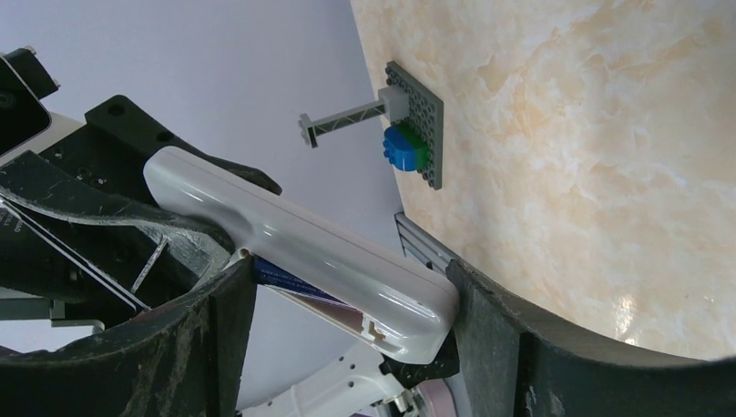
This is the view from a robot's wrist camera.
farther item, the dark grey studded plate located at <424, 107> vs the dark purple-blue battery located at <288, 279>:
The dark grey studded plate.
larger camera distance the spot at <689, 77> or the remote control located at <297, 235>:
The spot at <689, 77>.
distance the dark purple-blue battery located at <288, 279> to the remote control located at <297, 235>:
0.018 meters.
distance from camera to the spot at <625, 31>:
0.212 meters.
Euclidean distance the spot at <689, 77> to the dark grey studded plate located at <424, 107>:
0.285 meters.
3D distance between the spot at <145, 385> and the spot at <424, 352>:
0.088 meters.
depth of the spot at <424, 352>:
0.131 meters.
